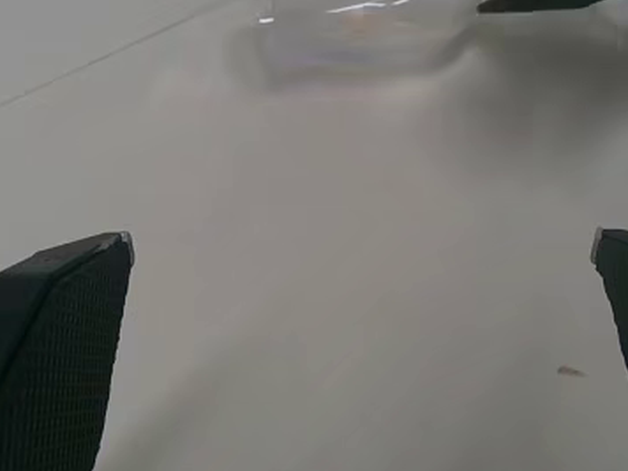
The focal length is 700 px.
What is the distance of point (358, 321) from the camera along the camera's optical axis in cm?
18.3

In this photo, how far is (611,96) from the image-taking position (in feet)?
0.878

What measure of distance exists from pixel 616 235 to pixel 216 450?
9.7 cm

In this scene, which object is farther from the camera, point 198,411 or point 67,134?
point 67,134

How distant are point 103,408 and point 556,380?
11.4 centimetres

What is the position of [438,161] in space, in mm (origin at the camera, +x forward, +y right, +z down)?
(239, 43, -26)

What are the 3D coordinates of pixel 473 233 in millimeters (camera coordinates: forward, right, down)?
(210, 48, -1)

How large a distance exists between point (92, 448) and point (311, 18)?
0.212m

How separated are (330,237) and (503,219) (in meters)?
0.055

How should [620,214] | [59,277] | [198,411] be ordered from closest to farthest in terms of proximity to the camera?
[59,277] < [198,411] < [620,214]

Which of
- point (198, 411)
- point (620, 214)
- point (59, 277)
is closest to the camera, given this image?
point (59, 277)

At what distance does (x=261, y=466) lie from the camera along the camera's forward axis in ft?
0.497

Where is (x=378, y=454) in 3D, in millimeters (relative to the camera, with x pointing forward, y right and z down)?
(154, 14, 48)

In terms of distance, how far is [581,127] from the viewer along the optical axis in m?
0.253

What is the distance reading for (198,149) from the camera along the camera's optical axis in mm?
243

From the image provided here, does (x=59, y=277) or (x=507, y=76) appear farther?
(x=507, y=76)

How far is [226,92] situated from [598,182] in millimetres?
141

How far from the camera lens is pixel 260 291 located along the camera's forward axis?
0.191 metres

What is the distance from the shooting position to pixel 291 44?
0.272 meters

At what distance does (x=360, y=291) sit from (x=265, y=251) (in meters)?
0.031

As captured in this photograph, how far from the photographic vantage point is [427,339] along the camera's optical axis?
0.585 feet

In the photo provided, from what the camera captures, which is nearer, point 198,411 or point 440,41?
point 198,411

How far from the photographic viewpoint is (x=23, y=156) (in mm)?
237
